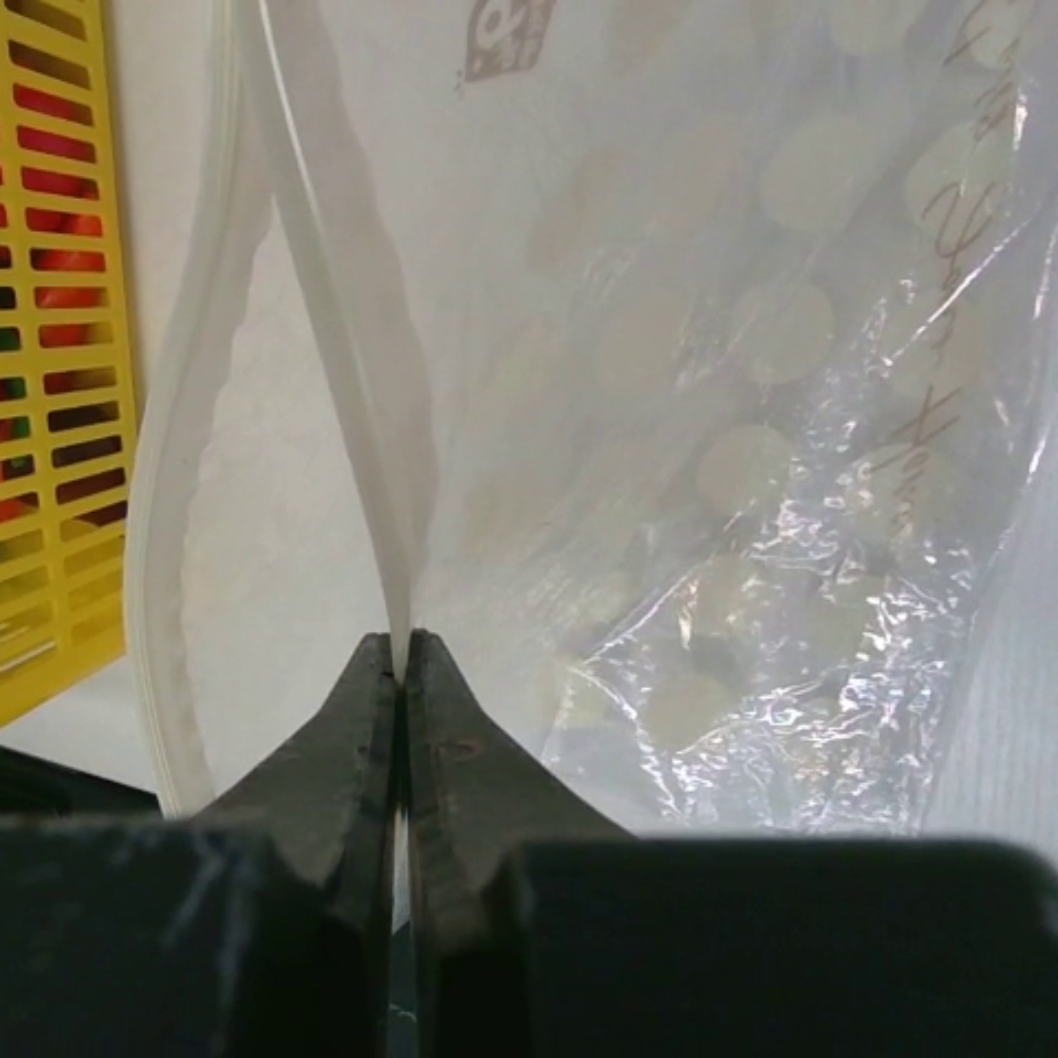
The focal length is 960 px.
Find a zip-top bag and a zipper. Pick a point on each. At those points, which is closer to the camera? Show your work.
Zip-top bag: at (779, 375), depth ≈ 29.1 cm
Zipper: at (347, 331), depth ≈ 36.9 cm
Comparison: 29.1 < 36.9
Closer: zip-top bag
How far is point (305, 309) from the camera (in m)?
0.38
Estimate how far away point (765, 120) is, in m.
0.28
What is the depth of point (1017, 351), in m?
0.26
